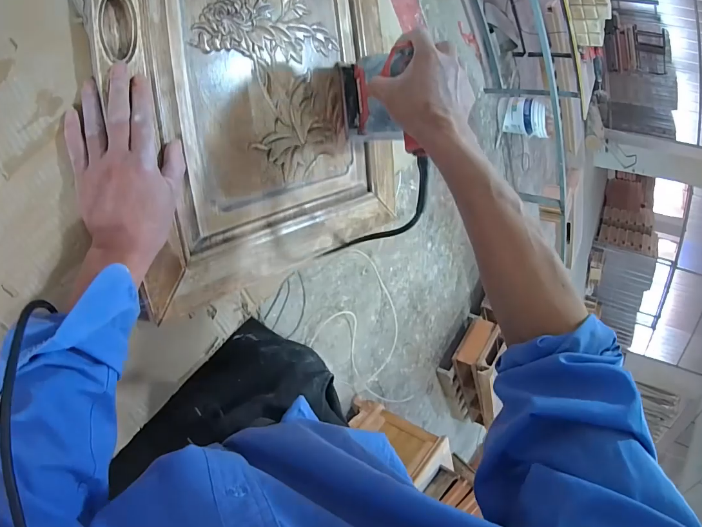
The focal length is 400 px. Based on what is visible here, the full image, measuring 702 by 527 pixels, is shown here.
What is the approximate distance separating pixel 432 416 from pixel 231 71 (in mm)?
3075

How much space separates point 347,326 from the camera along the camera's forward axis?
1803mm

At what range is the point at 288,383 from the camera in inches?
20.70

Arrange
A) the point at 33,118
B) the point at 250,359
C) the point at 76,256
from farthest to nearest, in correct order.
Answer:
1. the point at 250,359
2. the point at 76,256
3. the point at 33,118

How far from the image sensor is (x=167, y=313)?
361 millimetres

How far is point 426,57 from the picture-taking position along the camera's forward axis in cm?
34.3

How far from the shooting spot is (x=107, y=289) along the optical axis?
9.62 inches

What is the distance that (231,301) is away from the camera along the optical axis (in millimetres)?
442

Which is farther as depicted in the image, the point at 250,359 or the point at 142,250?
the point at 250,359

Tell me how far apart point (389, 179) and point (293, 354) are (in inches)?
11.73

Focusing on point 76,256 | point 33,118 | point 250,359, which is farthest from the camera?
point 250,359

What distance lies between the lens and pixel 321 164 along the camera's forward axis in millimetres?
483

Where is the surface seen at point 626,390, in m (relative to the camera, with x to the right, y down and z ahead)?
(0.190, 0.083, 0.211)

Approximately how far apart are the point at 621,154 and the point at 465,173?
8.825 metres

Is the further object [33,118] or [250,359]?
[250,359]

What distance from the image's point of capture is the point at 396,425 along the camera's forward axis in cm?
177.6

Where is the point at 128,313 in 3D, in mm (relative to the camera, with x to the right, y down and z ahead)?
(-170, 38, 267)

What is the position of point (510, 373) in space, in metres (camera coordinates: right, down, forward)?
(0.126, 0.084, 0.284)

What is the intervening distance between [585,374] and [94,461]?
350mm

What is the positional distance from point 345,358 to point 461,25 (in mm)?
2134

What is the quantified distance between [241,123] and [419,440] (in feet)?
5.421

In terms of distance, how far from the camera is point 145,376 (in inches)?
14.63
